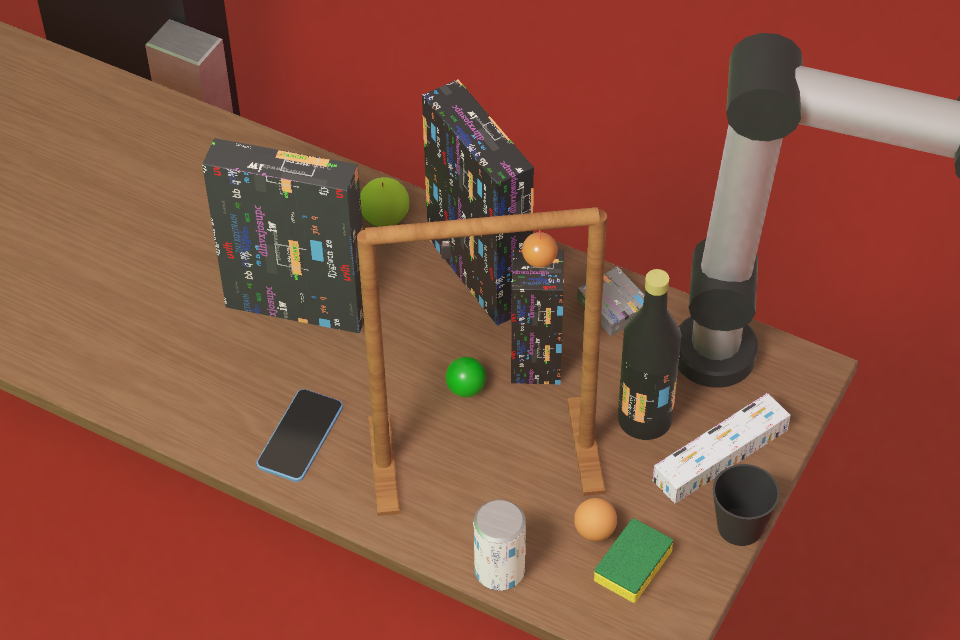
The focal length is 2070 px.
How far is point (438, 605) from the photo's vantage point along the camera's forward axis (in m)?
3.717

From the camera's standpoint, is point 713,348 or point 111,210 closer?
point 713,348

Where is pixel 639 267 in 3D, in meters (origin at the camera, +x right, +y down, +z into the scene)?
(0.325, -0.107, 4.213)

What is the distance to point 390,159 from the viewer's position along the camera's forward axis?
4409 mm

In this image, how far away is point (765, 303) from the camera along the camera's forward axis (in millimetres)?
4150

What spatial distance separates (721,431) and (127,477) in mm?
1484

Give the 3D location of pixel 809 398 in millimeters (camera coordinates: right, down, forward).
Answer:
(460, 110, 2886)

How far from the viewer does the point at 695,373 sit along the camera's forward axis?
288.5cm

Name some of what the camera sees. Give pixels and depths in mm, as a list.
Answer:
- ball [595, 519]: 2701 mm

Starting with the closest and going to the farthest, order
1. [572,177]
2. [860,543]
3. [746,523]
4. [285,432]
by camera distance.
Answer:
1. [746,523]
2. [285,432]
3. [860,543]
4. [572,177]

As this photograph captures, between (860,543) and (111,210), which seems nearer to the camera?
(111,210)

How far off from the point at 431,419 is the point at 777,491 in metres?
0.496

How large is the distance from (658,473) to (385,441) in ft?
1.209

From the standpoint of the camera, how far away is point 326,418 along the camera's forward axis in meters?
2.862

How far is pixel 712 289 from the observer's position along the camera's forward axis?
2747 mm

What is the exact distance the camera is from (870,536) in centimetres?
380.1

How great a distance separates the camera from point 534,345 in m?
2.838

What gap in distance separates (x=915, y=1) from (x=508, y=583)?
2.479 meters
